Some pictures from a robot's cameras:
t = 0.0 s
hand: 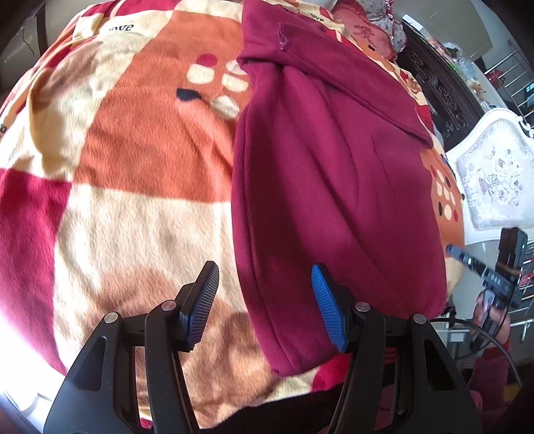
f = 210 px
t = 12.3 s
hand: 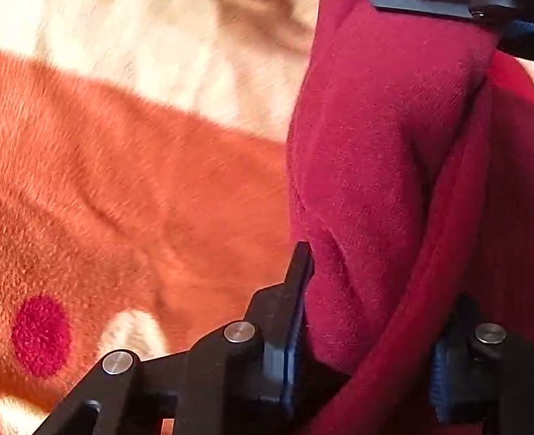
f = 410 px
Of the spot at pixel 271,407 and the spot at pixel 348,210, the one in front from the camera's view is the spot at pixel 271,407.
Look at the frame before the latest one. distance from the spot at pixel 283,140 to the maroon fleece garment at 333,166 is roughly 6 cm
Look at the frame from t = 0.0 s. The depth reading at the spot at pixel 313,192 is 17 cm.
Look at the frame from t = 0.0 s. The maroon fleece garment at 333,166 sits 20 cm from the camera.
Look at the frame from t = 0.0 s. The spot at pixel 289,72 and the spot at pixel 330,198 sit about 18 cm from each other.
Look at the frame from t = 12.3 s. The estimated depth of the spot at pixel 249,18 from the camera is 22 cm.
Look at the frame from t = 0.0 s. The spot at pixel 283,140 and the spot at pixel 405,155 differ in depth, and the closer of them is the spot at pixel 283,140.
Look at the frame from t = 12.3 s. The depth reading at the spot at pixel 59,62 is 17 cm.
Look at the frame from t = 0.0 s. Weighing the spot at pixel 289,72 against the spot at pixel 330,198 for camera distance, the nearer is the spot at pixel 330,198.
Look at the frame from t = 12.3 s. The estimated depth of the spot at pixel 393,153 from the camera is 9 cm.
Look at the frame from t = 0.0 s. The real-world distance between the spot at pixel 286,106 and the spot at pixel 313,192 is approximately 10 cm.
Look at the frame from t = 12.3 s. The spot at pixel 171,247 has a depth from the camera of 18 cm.
